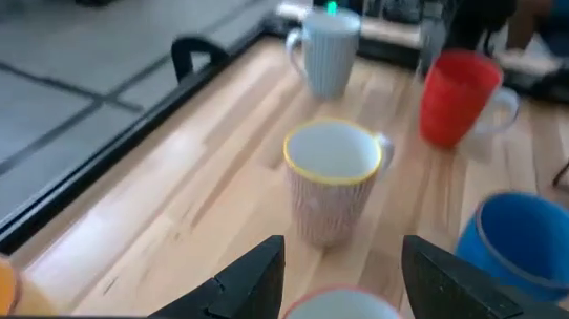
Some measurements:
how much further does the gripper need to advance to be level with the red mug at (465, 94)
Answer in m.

Close to 0.313 m.

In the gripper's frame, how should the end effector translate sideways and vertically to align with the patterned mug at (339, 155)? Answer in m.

Go 0.010 m right and 0.023 m down.

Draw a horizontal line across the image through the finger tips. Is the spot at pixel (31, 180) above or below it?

In the image, the spot at pixel (31, 180) is above the finger tips.

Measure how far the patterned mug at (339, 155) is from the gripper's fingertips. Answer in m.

The gap is 0.222 m.

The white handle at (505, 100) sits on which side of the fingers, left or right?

Right, as far as I can tell.

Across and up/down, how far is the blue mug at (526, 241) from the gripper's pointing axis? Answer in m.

Go 0.171 m right and 0.086 m down.

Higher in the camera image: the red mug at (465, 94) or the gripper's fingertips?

In the camera image, the red mug at (465, 94) appears higher than the gripper's fingertips.

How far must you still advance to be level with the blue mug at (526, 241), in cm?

About 16.5 cm, forward only.

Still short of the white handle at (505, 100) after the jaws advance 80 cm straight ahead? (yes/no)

no

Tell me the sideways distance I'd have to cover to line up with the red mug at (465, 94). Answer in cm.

Best guess: 16.1 cm right.

